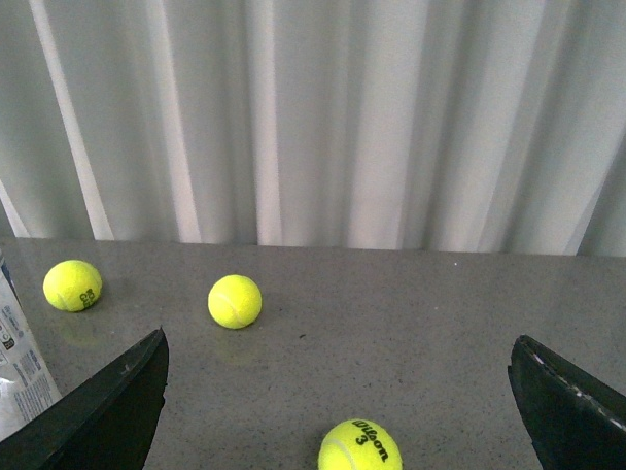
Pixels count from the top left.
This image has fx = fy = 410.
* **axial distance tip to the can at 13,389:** 12.2 cm
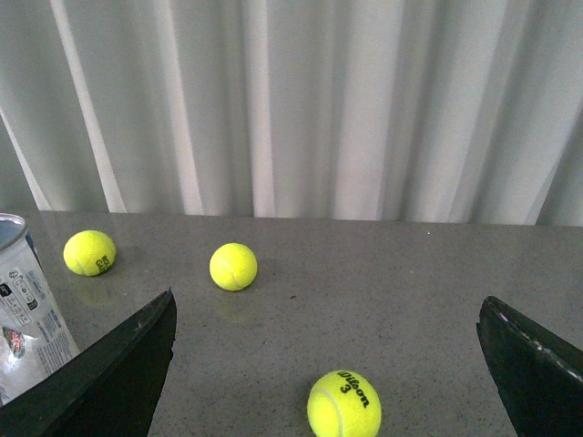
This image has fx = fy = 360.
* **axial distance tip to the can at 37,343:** 12.3 cm
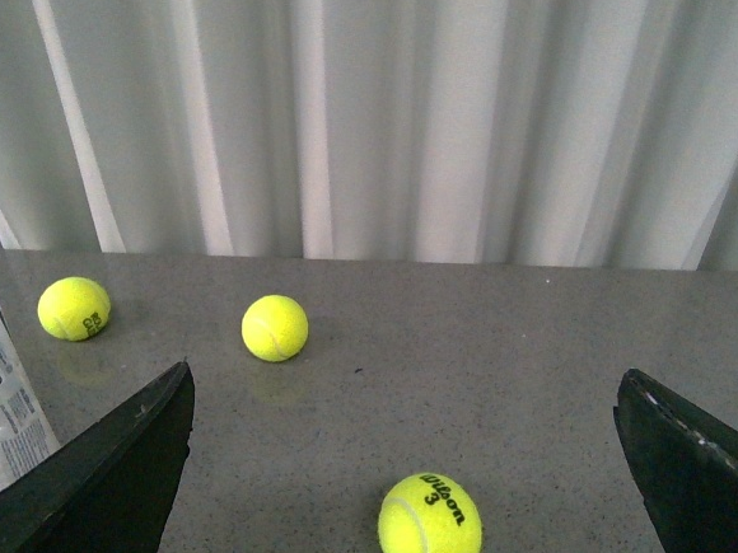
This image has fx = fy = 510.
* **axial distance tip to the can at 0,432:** 12.2 cm
